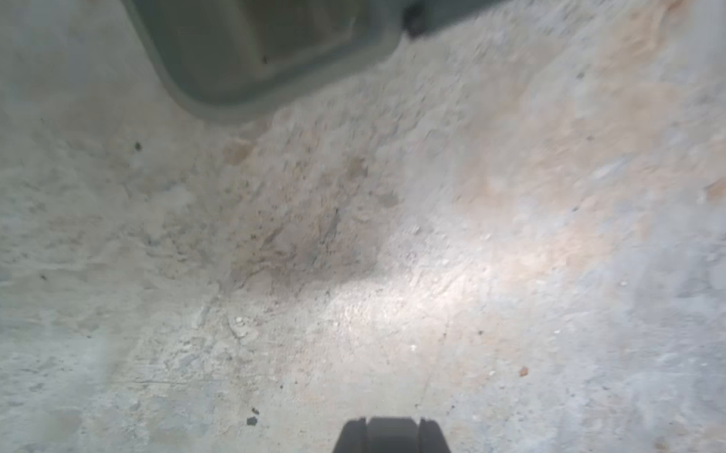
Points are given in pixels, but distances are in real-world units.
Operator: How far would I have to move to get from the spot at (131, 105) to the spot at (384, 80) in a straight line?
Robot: 68 millimeters.
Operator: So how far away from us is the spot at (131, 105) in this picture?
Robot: 109 millimeters.
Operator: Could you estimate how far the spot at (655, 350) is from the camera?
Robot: 146 millimeters.
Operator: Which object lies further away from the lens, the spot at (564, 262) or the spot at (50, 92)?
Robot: The spot at (564, 262).
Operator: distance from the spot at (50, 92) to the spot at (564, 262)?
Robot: 159 millimeters.
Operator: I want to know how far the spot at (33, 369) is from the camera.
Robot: 134 millimeters.
